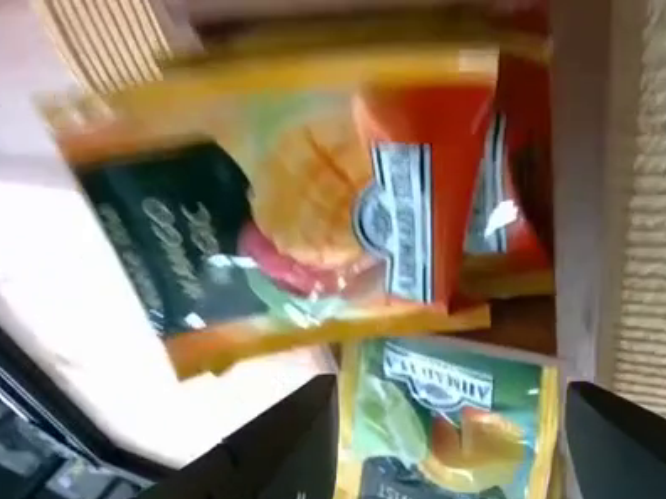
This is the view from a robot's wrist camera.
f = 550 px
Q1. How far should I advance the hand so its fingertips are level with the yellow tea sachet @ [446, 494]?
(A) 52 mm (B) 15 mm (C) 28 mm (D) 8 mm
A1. (C) 28 mm

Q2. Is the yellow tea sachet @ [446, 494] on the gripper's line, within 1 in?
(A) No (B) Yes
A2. (A) No

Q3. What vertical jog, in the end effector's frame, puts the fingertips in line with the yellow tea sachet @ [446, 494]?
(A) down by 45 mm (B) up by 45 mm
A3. (A) down by 45 mm

